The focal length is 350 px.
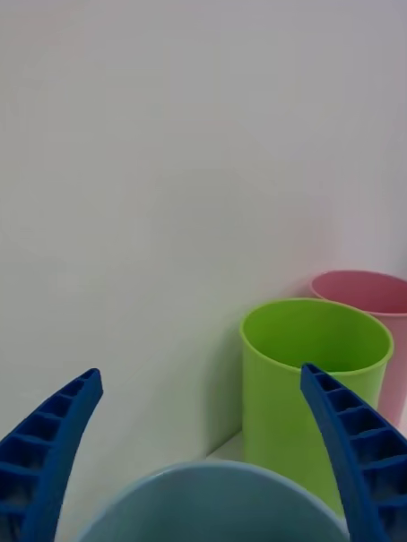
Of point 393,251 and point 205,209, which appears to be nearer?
point 205,209

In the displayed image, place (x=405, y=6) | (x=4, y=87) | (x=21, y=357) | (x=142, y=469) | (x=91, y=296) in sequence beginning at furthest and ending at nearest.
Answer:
(x=405, y=6) → (x=142, y=469) → (x=91, y=296) → (x=21, y=357) → (x=4, y=87)

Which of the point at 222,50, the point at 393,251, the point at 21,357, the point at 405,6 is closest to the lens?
the point at 21,357

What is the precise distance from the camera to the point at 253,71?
1.258 feet

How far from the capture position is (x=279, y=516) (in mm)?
222

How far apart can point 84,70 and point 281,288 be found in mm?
371

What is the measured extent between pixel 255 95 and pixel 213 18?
0.087 m

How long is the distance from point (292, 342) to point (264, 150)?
255 mm

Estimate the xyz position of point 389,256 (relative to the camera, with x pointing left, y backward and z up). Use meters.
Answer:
(-0.418, -0.786, 0.032)

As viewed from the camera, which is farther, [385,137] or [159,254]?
[385,137]

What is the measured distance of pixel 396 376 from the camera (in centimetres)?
46.8

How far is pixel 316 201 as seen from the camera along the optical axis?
52.6 cm

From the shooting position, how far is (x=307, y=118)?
18.27 inches

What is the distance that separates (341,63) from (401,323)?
0.362 metres

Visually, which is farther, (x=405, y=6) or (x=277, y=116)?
(x=405, y=6)

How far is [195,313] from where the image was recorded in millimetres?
414

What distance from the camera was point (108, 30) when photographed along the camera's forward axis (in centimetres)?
27.6

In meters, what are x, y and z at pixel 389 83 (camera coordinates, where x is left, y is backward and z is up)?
(-0.312, -0.588, 0.314)

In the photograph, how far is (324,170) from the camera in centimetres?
51.9

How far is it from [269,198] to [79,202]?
9.78 inches

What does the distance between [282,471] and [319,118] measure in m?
0.448

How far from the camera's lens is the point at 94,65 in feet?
0.903

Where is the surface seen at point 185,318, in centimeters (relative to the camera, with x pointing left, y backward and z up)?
(2.1, -40.4, -5.5)
